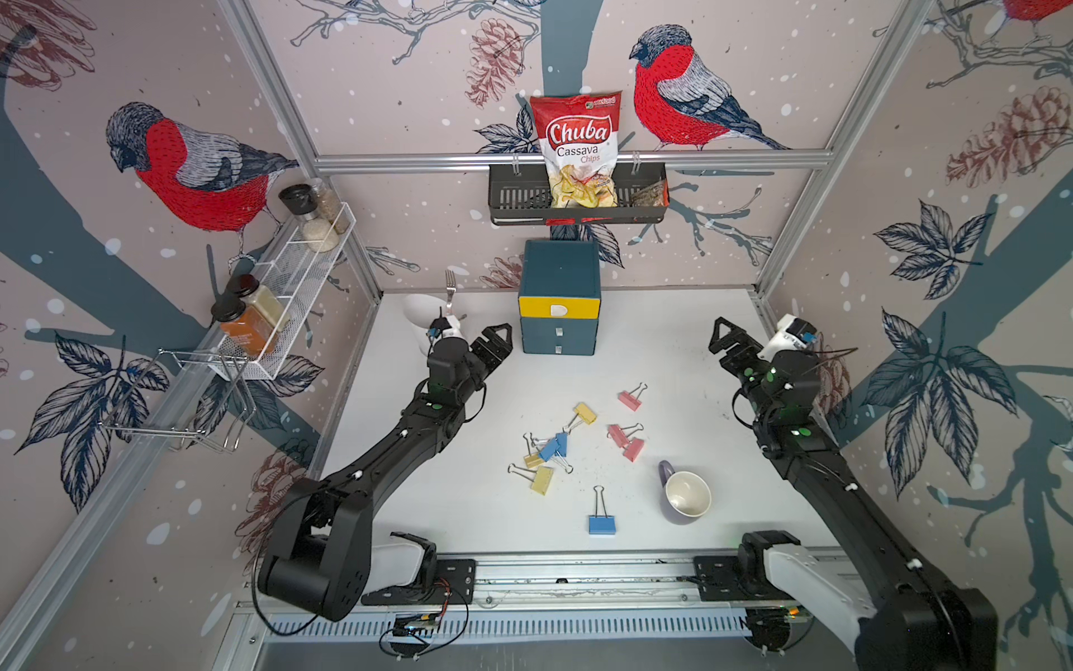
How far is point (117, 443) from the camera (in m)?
0.54
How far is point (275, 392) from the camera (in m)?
0.85
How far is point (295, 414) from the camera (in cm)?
90.6
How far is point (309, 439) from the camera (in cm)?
95.2
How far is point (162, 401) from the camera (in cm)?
58.4
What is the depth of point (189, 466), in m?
0.65
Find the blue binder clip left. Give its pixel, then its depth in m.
(552, 445), 0.905 m
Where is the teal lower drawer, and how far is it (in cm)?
(542, 335), 98.5 cm
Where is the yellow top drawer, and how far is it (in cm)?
(527, 307), 93.2 cm
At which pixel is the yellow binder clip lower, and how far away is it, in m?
(542, 478), 0.859 m
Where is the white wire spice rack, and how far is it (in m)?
(298, 270), 0.839 m
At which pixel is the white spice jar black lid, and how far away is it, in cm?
(301, 201), 78.6 cm
